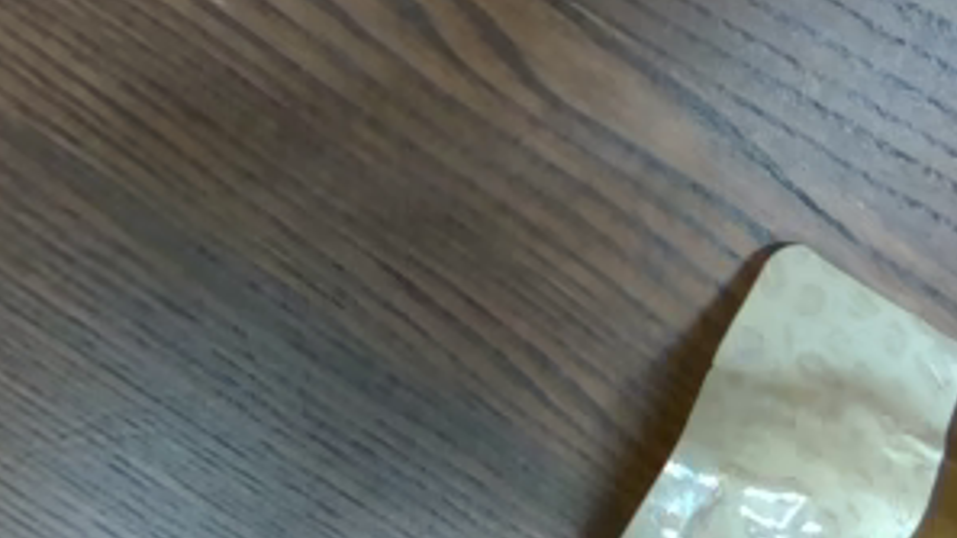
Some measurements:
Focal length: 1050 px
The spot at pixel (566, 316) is 0.000 m above the table.
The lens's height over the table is 0.194 m.
